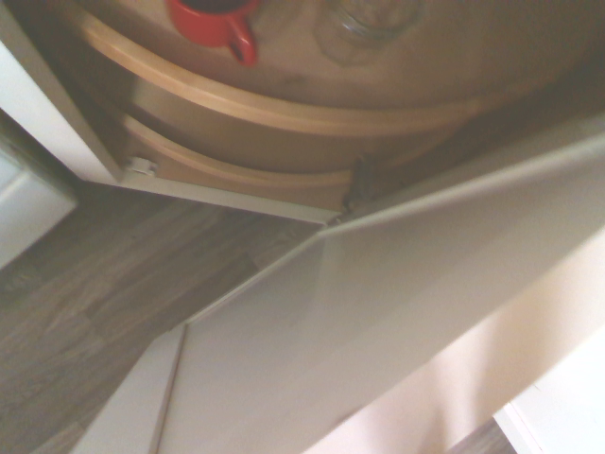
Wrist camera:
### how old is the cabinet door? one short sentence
I can't tell the cabinet door's age from a photo.

### Depth of the spot at 142,179 from the viewer? Roughly is fine. Reply in plain English.
About 81 cm from the camera.

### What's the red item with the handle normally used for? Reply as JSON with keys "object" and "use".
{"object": "mug", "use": "drinking hot drinks such as coffee or tea"}

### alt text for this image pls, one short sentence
An open kitchen cabinet with curved wooden shelves holding a red mug and a clear glass container.

